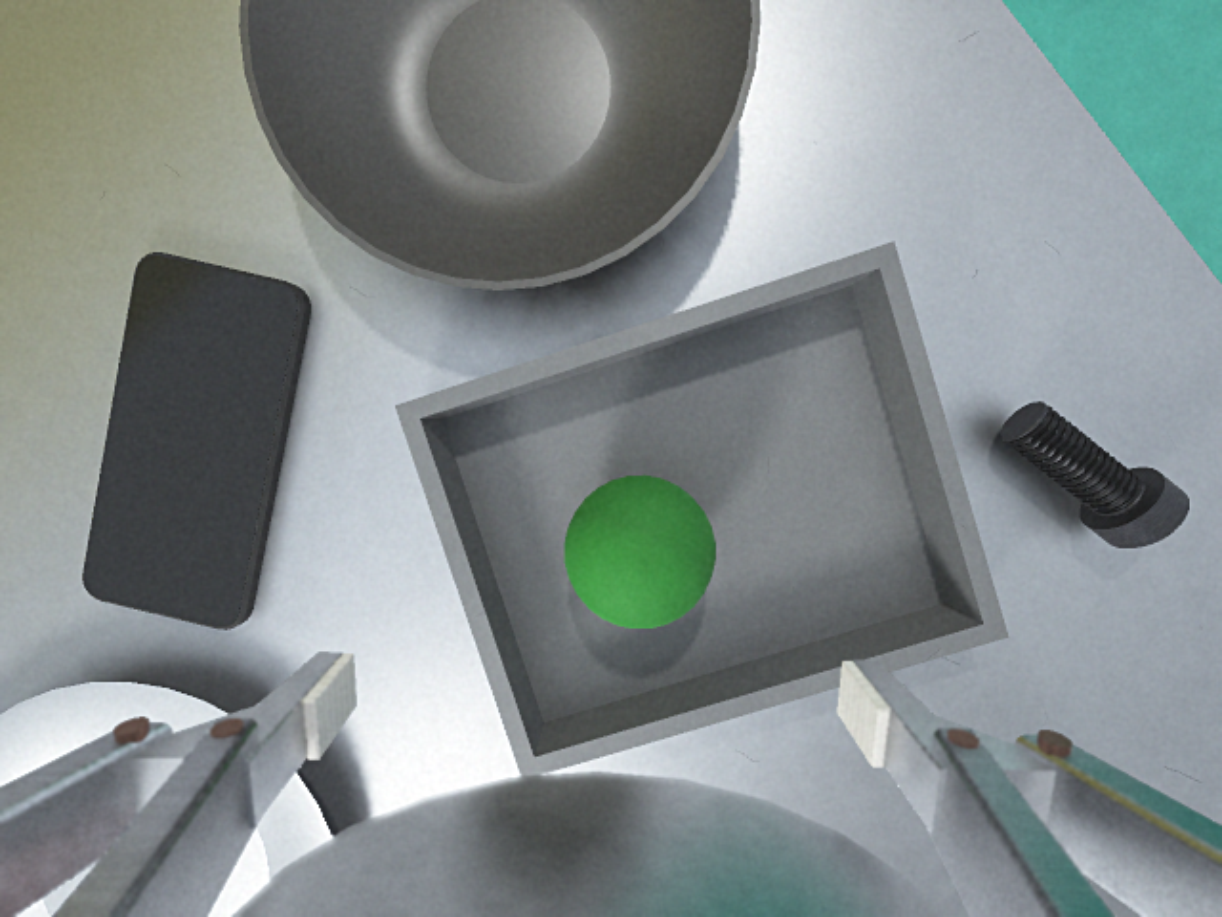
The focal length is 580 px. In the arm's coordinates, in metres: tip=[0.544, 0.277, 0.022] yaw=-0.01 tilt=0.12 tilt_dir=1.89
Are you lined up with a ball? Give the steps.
Ball: at (640, 551)
Going straight down, the gripper lands at: (609, 588)
Offset right in the picture ≈ 0.010 m
Offset up in the picture ≈ 0.013 m
Picture right, in the arm's axes = (cos(yaw), sin(yaw)) = (cos(-0.01), sin(-0.01)) = (1.000, -0.010)
Picture up, in the arm's axes = (-sin(yaw), cos(yaw)) = (0.010, 1.000)
Move = offset right × picture right + offset up × picture up = 0.010 × (1.000, -0.010) + 0.013 × (0.010, 1.000) = (0.010, 0.013) m
Target = tip + move = (0.544, 0.277) + (0.010, 0.013) = (0.554, 0.290) m
Length of the move = √(0.010² + 0.013²) = 0.016 m
Lined up (within 0.02 m)? 0.016 < 0.02, so yes
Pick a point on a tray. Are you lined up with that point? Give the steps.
Tray: at (776, 480)
Going straight down, the gripper lands at: (609, 588)
Offset right in the picture ≈ 0.068 m
Offset up in the picture ≈ 0.033 m
Picture right, in the arm's axes = (cos(yaw), sin(yaw)) = (cos(-0.01), sin(-0.01)) = (1.000, -0.010)
Picture up, in the arm's axes = (-sin(yaw), cos(yaw)) = (0.010, 1.000)
Move = offset right × picture right + offset up × picture up = 0.068 × (1.000, -0.010) + 0.033 × (0.010, 1.000) = (0.068, 0.032) m
Target = tip + move = (0.544, 0.277) + (0.068, 0.032) = (0.612, 0.309) m
Length of the move = √(0.068² + 0.032²) = 0.075 m
Lined up (within 0.02 m)? 0.075 ≥ 0.02, so no
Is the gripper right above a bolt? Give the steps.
Bolt: at (1098, 480)
Going straight down, the gripper lands at: (609, 588)
Offset right in the picture ≈ 0.184 m
Offset up in the picture ≈ 0.037 m
Picture right, in the arm's axes = (cos(yaw), sin(yaw)) = (cos(-0.01), sin(-0.01)) = (1.000, -0.010)
Picture up, in the arm's axes = (-sin(yaw), cos(yaw)) = (0.010, 1.000)
Move = offset right × picture right + offset up × picture up = 0.184 × (1.000, -0.010) + 0.037 × (0.010, 1.000) = (0.184, 0.035) m
Target = tip + move = (0.544, 0.277) + (0.184, 0.035) = (0.728, 0.312) m
Length of the move = √(0.184² + 0.035²) = 0.187 m
Lined up (within 0.02 m)? 0.187 ≥ 0.02, so no
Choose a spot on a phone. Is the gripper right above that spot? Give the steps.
Phone: at (195, 440)
Going straight down, the gripper lands at: (609, 588)
Offset right in the picture ≈ -0.177 m
Offset up in the picture ≈ 0.045 m
Picture right, in the arm's axes = (cos(yaw), sin(yaw)) = (cos(-0.01), sin(-0.01)) = (1.000, -0.010)
Picture up, in the arm's axes = (-sin(yaw), cos(yaw)) = (0.010, 1.000)
Move = offset right × picture right + offset up × picture up = -0.177 × (1.000, -0.010) + 0.045 × (0.010, 1.000) = (-0.177, 0.047) m
Target = tip + move = (0.544, 0.277) + (-0.177, 0.047) = (0.367, 0.324) m
Length of the move = √((-0.177)² + 0.047²) = 0.183 m
Lined up (within 0.02 m)? 0.183 ≥ 0.02, so no
